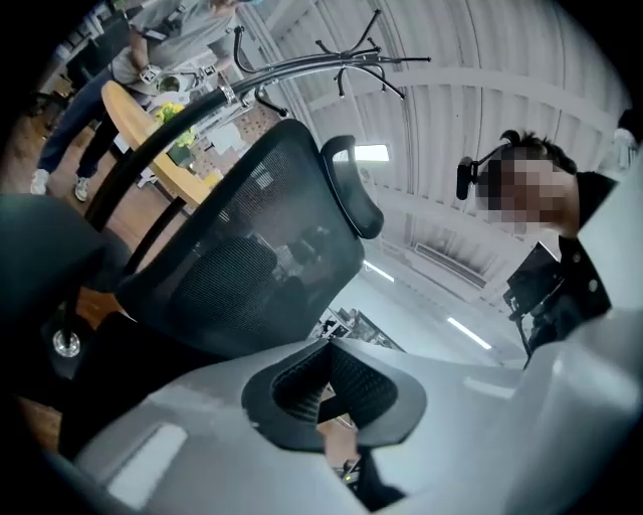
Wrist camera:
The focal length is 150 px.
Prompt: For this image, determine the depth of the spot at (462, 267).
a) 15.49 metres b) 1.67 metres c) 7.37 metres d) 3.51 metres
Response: b)

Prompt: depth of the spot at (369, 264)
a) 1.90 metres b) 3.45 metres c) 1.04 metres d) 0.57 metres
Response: b)

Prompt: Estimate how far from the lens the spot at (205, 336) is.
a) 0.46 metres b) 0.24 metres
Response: b)

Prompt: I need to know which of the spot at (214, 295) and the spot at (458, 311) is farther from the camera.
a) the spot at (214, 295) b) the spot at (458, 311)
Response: b)

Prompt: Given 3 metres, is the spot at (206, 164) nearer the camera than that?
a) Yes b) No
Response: a)

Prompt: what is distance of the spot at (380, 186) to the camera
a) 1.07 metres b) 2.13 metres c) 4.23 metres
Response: b)

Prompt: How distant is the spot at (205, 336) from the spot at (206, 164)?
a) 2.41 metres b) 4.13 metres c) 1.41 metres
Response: a)

